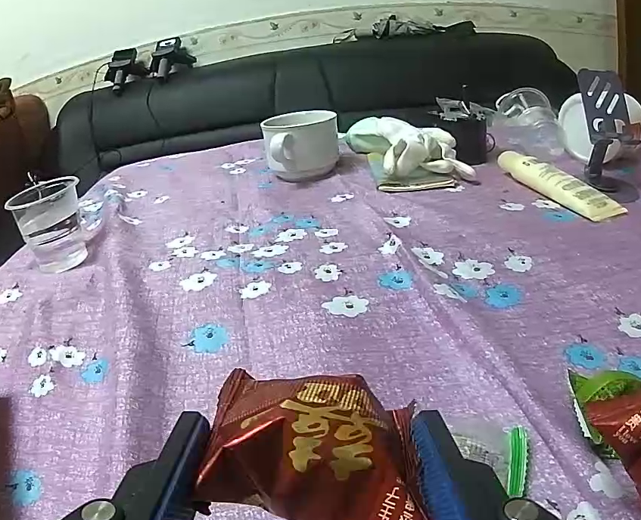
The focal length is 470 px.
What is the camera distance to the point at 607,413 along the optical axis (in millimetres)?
106

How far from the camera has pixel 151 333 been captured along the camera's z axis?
10.90 inches

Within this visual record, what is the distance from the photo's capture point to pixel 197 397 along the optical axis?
9.05 inches

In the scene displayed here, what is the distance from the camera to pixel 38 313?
312mm

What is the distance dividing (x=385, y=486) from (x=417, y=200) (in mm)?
347

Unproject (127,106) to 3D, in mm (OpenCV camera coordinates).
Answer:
(-643, -528, 1427)

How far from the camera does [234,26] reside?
1547 millimetres

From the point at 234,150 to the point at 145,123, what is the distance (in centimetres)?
93.9

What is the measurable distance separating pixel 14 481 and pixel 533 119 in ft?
1.950

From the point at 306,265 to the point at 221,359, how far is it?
105mm

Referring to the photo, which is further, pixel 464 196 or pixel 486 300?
pixel 464 196

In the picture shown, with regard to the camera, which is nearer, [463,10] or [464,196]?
[464,196]

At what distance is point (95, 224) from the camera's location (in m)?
0.453

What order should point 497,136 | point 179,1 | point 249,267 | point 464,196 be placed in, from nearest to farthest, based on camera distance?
point 249,267
point 464,196
point 497,136
point 179,1

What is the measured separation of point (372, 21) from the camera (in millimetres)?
1545

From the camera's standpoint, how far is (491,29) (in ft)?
5.063

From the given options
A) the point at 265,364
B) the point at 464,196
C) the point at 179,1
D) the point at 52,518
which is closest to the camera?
the point at 52,518

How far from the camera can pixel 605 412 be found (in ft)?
0.351

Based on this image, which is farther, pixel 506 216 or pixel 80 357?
pixel 506 216

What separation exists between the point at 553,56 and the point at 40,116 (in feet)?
6.335

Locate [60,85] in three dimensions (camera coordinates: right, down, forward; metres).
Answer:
(-1.044, -0.735, 1.595)

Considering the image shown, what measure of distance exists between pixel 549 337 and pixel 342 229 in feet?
0.638

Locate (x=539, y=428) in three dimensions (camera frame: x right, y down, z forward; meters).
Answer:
(0.099, 0.074, 0.184)
